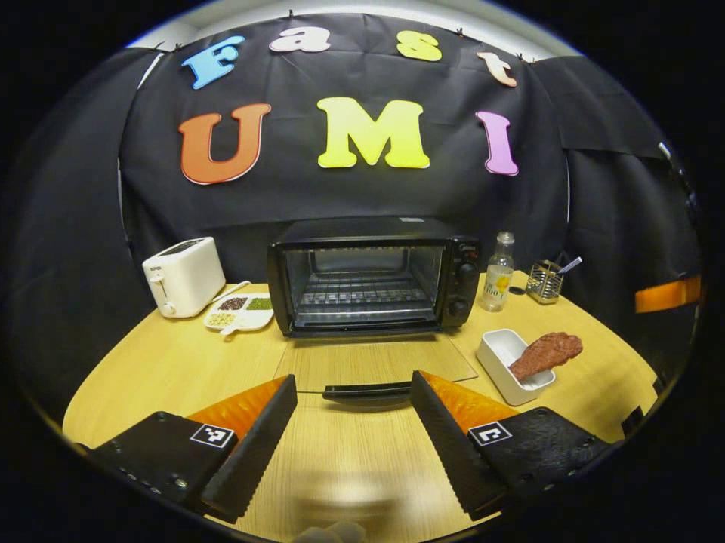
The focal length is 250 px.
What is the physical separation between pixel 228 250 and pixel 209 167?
0.295 meters

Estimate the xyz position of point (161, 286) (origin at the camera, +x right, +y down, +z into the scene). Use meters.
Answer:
(-0.411, 0.033, 0.368)

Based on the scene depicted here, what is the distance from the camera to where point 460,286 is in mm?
358

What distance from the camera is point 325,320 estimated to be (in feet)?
1.275

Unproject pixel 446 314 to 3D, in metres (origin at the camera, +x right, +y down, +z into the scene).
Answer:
(0.141, 0.082, 0.380)

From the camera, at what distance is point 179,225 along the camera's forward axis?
21.87 inches

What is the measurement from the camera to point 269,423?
3.44 inches

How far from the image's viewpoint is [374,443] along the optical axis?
0.200m

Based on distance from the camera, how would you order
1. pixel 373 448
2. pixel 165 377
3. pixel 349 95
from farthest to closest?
pixel 349 95
pixel 165 377
pixel 373 448

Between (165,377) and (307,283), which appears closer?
(165,377)

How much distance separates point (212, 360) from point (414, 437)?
32.7 centimetres

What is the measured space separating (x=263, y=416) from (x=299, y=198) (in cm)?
62.6

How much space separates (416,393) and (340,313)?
0.278 m

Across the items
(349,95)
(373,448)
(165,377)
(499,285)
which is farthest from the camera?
(349,95)

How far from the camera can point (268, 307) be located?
0.472m

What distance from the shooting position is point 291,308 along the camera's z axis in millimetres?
372

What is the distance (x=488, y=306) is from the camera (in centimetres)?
45.9

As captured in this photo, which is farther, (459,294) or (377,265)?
(377,265)

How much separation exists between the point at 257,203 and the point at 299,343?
1.491 ft

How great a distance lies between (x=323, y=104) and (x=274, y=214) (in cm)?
41.2

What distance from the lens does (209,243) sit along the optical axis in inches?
20.30

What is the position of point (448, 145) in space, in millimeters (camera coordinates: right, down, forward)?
(273, -456, 633)

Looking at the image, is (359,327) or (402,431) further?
(359,327)
